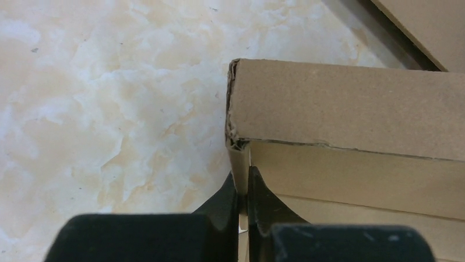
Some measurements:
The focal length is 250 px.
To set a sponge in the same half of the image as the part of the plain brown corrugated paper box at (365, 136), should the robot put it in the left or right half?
Right.

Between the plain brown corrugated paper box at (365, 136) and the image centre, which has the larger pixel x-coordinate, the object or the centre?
The object.

